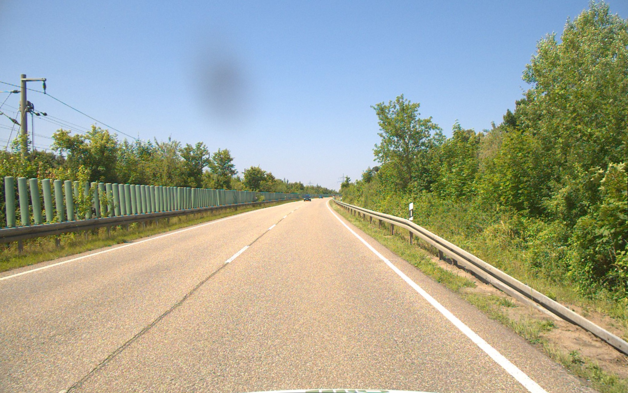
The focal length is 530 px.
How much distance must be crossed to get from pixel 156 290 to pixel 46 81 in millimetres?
32674

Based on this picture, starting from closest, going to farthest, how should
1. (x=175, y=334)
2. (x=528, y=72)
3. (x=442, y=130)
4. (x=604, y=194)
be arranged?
(x=175, y=334), (x=604, y=194), (x=528, y=72), (x=442, y=130)

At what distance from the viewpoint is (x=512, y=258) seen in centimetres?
1333

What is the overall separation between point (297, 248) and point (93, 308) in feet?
28.3

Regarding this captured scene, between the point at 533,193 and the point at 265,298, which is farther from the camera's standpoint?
the point at 533,193

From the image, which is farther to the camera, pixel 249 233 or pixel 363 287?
pixel 249 233

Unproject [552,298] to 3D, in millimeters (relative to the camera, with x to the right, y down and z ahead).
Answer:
(3578, 1540, 8097)

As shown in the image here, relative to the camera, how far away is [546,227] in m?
15.2

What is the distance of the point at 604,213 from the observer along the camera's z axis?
10.8 metres

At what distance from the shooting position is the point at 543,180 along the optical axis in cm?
1630

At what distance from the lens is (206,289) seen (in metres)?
8.69

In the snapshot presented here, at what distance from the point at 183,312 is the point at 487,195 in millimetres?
13985

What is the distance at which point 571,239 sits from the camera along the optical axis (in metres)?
13.8

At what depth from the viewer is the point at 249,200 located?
60.1m

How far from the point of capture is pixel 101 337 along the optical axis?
5731 millimetres

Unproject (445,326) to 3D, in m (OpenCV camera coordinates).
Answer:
(1.53, 1.53, 6.37)

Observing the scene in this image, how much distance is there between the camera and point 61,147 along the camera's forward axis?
2502 cm

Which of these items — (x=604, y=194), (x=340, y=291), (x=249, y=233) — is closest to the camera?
(x=340, y=291)

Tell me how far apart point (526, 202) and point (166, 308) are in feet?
42.4

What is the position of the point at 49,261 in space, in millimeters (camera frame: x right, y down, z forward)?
(-6323, 1534, 12404)

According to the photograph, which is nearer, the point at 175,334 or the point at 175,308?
the point at 175,334

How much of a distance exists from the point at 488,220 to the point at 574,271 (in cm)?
583

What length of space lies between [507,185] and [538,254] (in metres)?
4.49
